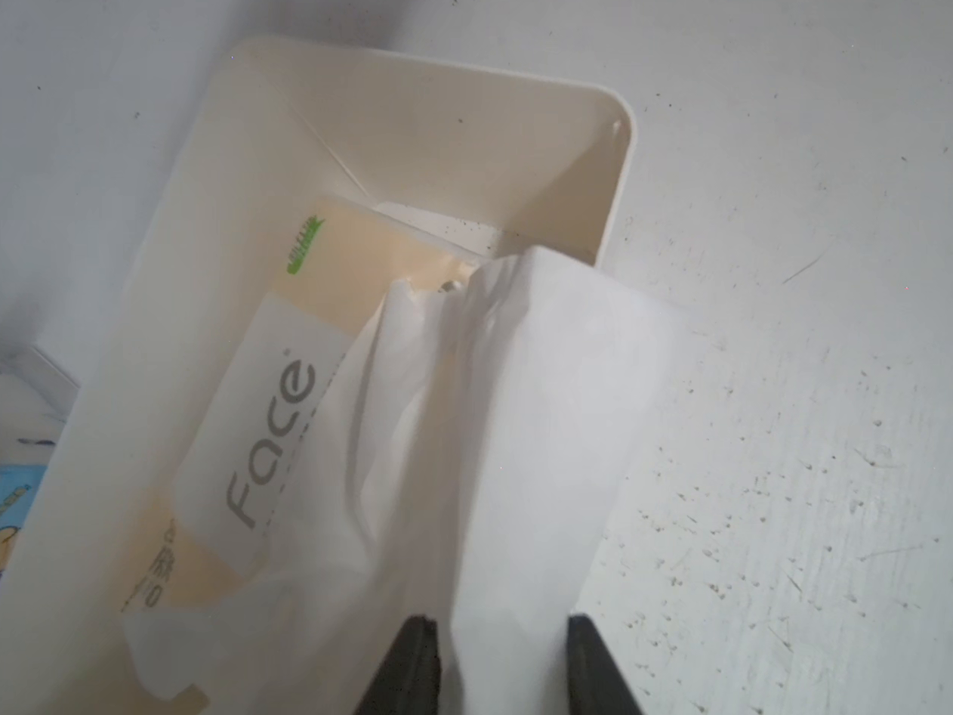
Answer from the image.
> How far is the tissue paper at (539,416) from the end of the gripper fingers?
41 millimetres
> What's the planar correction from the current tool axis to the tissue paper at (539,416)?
6 millimetres right, 39 millimetres up
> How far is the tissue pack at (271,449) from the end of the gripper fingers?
87 millimetres
